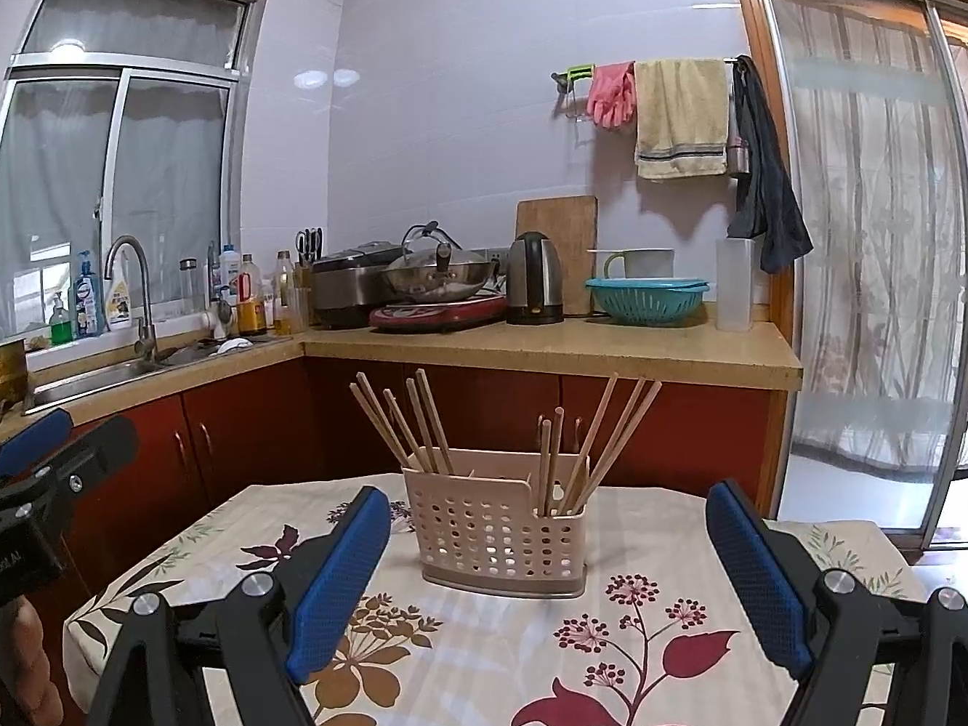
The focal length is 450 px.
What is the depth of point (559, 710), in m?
0.283
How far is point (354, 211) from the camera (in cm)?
159.0
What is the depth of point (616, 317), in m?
1.049
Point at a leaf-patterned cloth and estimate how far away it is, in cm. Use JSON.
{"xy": [431, 694], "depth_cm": 29.5}
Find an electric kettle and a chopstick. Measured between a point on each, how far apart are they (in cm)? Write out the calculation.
Electric kettle: pixel (532, 264), depth ≈ 104.3 cm
Chopstick: pixel (605, 464), depth ≈ 42.2 cm
Offset in the image plane ≈ 35.9 cm
Depth offset = 104.3 - 42.2 = 62.1 cm
Total distance = √(offset in the image plane² + depth offset²) = √(35.9² + 62.1²) = 71.7 cm
